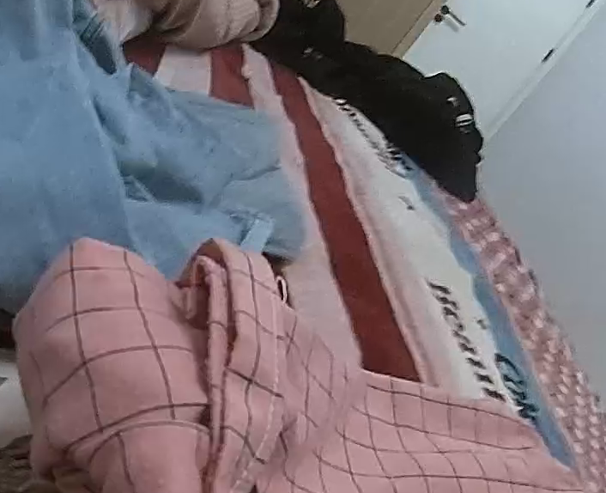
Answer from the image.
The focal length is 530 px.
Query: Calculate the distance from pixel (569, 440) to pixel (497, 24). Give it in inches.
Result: 103.6 inches
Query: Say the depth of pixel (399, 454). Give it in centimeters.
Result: 17.8 centimeters
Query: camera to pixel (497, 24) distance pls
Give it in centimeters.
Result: 263.2 centimeters
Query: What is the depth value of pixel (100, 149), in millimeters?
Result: 213 millimeters
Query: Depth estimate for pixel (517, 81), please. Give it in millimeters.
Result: 2864 millimeters
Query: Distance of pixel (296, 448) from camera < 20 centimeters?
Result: yes
